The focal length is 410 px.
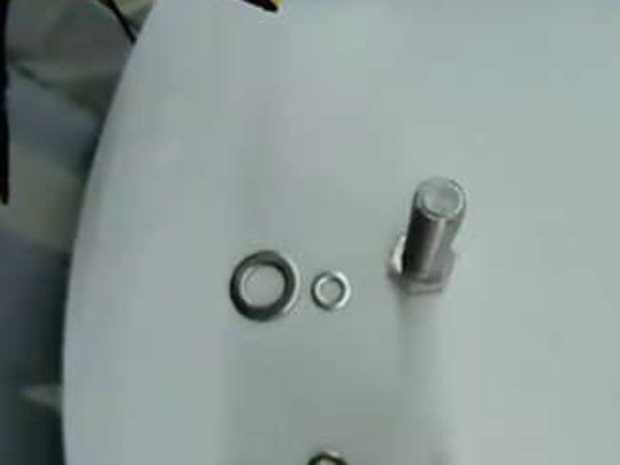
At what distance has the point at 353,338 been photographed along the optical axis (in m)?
0.183

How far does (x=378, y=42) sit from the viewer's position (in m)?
0.273

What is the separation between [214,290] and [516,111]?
214 millimetres

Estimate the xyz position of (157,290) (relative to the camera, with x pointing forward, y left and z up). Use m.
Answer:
(0.211, 0.084, -0.029)

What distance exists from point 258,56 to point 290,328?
204 millimetres

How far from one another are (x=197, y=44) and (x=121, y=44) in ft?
0.382

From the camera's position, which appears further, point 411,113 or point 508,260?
point 411,113

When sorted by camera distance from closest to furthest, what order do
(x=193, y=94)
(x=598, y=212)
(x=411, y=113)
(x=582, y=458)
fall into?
(x=582, y=458), (x=598, y=212), (x=411, y=113), (x=193, y=94)

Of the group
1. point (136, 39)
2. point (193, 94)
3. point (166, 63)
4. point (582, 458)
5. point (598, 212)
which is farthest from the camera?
point (136, 39)

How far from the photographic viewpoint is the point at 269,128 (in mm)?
247

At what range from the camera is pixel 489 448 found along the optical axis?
0.493 ft

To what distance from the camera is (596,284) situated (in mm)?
176

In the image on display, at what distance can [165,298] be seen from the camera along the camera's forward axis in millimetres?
208

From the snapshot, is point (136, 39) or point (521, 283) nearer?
point (521, 283)

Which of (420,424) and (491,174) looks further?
(491,174)

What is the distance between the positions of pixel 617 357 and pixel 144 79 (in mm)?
375

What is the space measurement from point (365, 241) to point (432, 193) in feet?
0.236

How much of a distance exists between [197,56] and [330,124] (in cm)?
14.0

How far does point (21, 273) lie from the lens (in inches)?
8.13

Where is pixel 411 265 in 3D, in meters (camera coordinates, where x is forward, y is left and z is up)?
(0.174, -0.044, -0.014)

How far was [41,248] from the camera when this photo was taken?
8.84 inches

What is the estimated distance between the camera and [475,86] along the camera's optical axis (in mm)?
244

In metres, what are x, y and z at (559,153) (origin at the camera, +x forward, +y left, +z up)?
(0.214, -0.151, 0.056)
